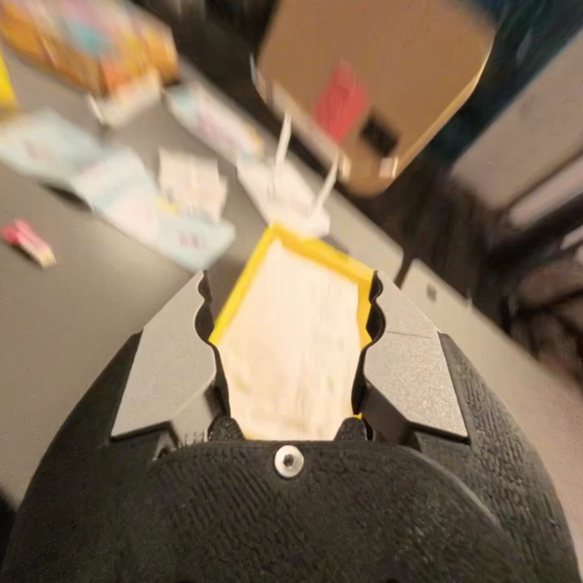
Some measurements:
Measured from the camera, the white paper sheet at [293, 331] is 0.337 m away.
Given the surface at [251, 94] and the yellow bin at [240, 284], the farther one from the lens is the surface at [251, 94].
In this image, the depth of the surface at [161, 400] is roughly 0.066 m.
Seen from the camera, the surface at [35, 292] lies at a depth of 0.309 m.
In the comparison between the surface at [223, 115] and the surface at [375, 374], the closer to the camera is the surface at [375, 374].
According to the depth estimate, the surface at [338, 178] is 2.086 m from the camera.
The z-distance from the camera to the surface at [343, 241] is 0.602 m.
